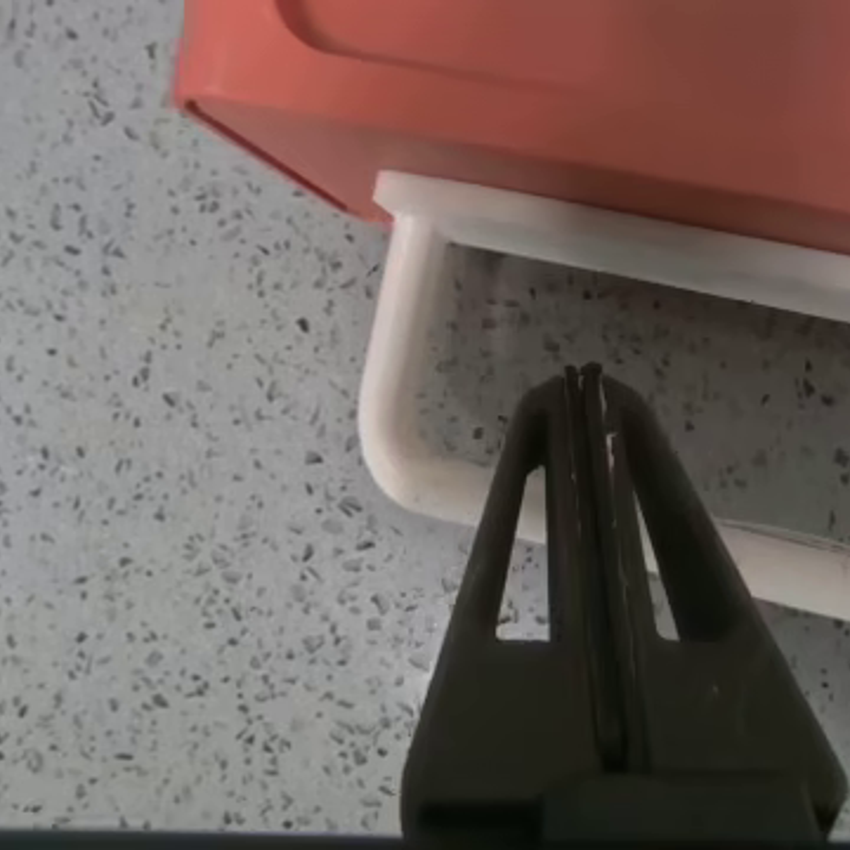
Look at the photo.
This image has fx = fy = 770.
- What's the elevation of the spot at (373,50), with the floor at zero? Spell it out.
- Eight centimetres.
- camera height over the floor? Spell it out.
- Seventeen centimetres.
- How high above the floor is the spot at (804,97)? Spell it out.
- Eight centimetres.
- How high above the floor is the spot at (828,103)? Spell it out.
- Eight centimetres.
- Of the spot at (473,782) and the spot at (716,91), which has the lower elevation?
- The spot at (716,91).
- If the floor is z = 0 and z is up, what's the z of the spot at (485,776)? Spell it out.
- Eleven centimetres.
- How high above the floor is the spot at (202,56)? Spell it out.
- Eight centimetres.
